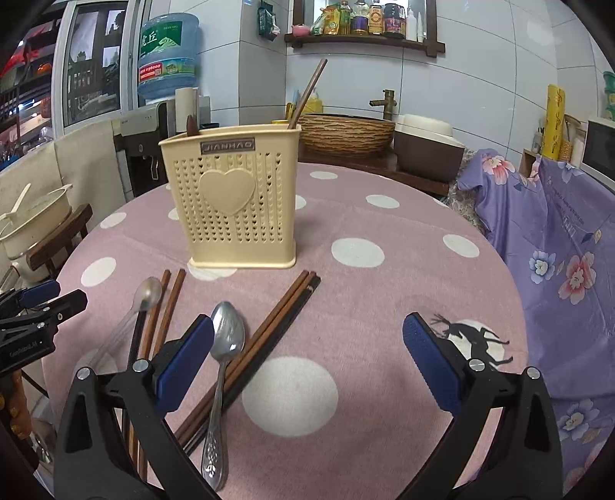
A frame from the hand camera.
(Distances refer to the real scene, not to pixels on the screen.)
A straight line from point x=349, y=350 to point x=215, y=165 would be 20.6 cm long.
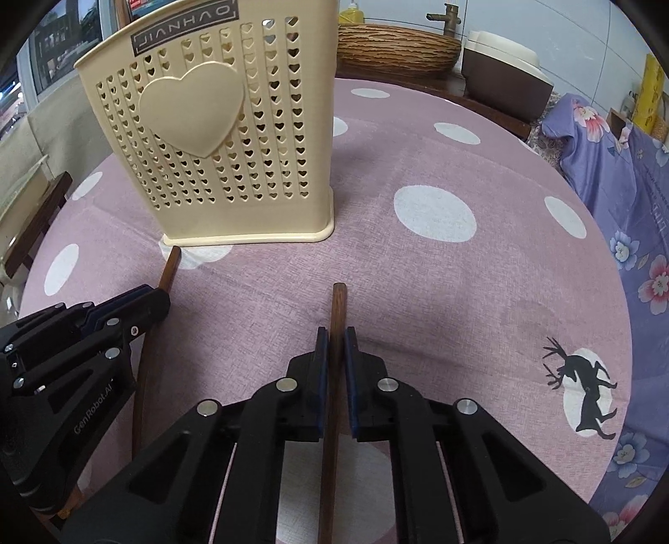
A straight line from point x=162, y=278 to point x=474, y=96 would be 66.5 cm long.
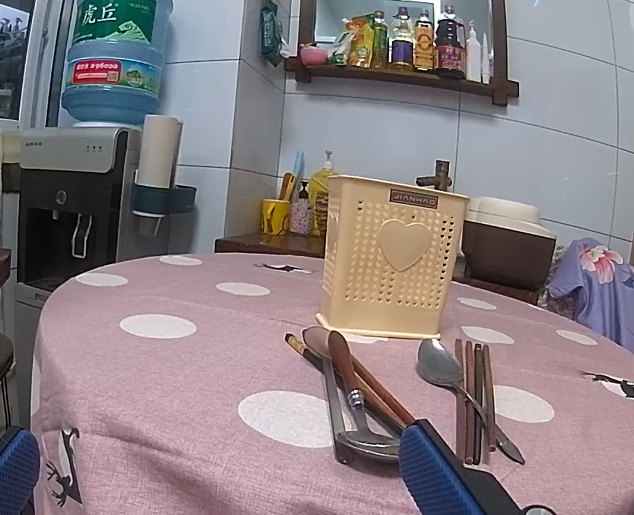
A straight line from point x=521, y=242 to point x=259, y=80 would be 84.6 cm long.
